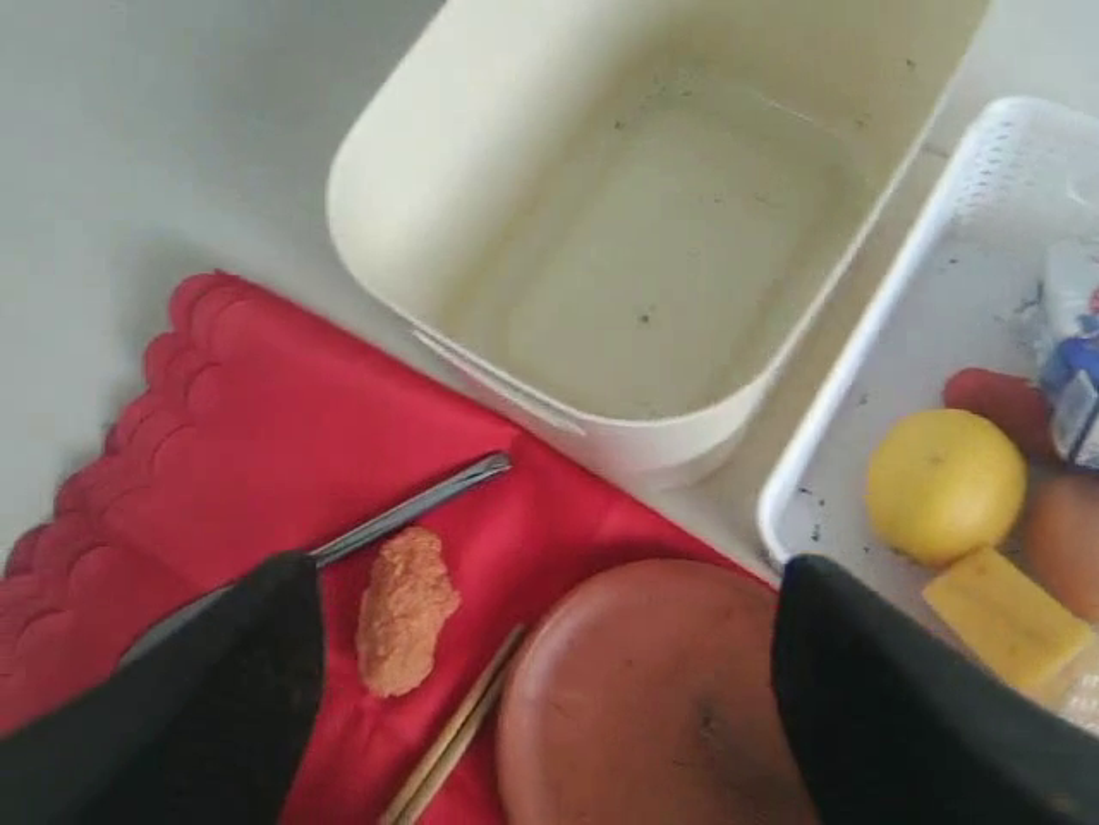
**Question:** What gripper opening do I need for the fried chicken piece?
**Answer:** Around 3.8 cm

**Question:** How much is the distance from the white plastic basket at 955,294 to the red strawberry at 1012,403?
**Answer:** Around 7.1 cm

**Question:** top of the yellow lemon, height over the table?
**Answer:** Around 5.6 cm

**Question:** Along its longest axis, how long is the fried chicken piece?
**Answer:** Around 7.0 cm

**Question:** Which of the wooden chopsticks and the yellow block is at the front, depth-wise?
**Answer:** The yellow block

